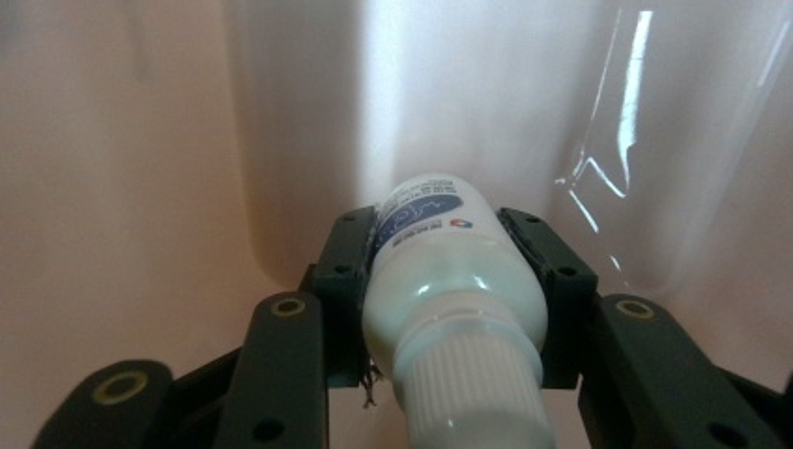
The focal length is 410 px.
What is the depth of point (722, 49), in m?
0.10
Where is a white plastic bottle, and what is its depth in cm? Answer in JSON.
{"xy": [455, 313], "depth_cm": 6.3}
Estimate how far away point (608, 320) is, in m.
0.07
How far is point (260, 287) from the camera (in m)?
0.14
